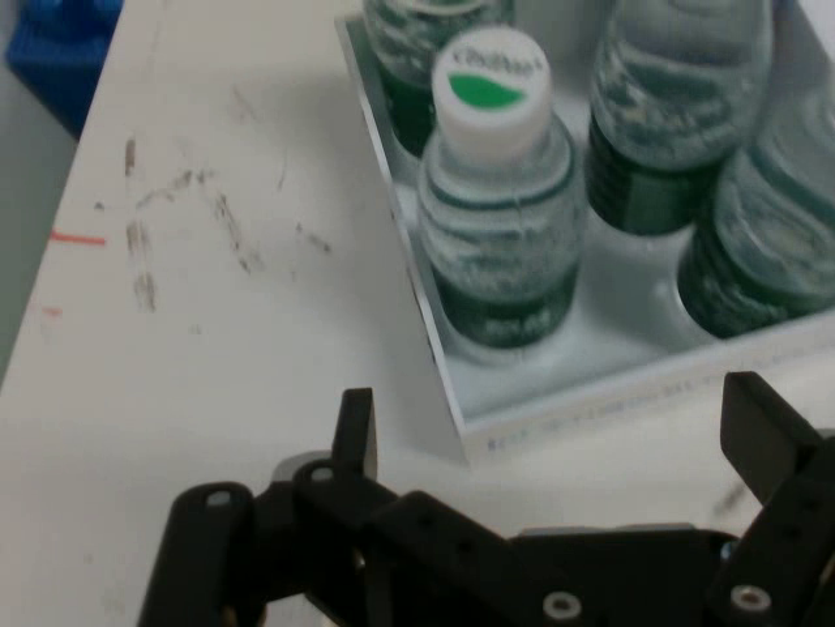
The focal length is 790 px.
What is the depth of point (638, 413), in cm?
35.0
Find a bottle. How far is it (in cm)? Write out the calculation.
Position in the image: (500, 188)
Endpoints: (419, 192), (582, 192)
Span in the image = 582 - 419 = 163 px
Actual span ≈ 5.3 cm
Distance = focal length × actual span / span in the image = 790 × 5.3 / 163 = 25.7 cm
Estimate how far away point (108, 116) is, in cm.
44.9
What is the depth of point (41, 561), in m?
0.363
